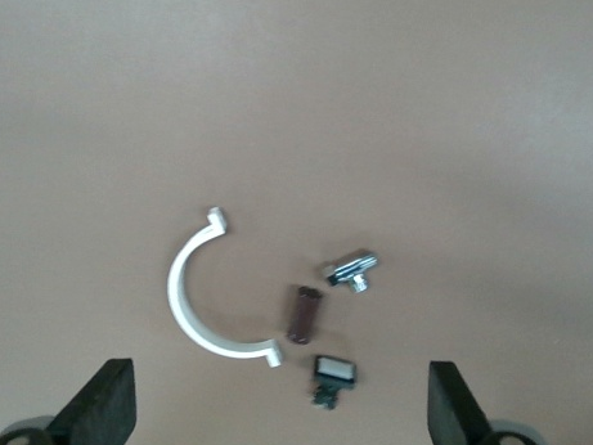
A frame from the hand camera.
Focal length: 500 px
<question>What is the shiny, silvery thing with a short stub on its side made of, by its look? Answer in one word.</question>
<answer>Metal</answer>
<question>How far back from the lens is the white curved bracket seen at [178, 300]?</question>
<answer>0.583 m</answer>
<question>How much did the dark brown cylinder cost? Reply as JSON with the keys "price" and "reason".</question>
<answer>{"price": null, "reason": "The photo can't show what it cost, so I can't tell."}</answer>
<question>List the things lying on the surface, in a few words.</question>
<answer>White curved piece, brown cylinder, shiny metal fitting, small black-and-grey part</answer>
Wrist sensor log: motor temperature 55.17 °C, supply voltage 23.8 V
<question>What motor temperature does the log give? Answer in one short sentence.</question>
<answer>The motor temperature is 55.17 °C.</answer>
